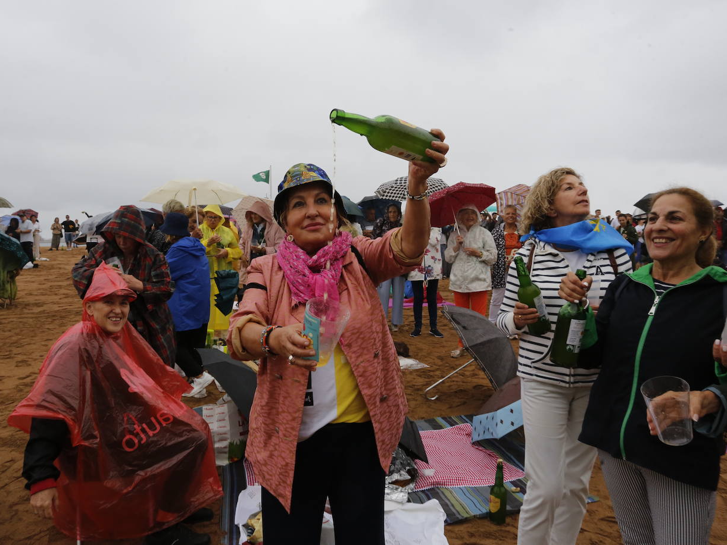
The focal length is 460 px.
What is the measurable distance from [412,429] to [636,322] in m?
2.24

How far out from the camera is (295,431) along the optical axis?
1.69 meters

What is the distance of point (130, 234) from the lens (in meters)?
3.62

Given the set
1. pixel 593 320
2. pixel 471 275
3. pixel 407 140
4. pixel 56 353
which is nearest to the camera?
pixel 407 140

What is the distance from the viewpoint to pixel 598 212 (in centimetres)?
1967

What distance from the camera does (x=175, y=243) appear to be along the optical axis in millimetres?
5329

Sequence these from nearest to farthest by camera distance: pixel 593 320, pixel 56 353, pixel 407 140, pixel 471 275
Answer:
pixel 407 140, pixel 593 320, pixel 56 353, pixel 471 275

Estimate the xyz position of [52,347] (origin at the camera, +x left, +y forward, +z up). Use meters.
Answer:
(1.88, 2.71, -0.45)

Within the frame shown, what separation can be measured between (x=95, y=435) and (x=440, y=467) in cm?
283

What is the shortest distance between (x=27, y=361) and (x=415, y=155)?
27.1ft

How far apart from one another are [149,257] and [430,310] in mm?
5914

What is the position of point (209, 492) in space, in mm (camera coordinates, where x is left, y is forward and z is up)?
(1073, 3147, -1531)

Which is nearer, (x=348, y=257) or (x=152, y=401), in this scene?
(x=348, y=257)

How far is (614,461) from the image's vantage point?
6.97ft

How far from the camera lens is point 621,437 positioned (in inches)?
78.8

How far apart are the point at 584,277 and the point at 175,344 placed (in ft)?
11.3

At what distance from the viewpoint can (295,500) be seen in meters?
1.78

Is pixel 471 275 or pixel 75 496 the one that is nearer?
pixel 75 496

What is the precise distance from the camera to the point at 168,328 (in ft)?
13.0

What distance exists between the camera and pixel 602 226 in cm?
261

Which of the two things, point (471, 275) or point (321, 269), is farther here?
point (471, 275)

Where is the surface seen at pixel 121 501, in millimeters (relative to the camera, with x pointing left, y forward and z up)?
(1480, 2756, -1400)

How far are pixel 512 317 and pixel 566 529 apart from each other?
3.76 ft
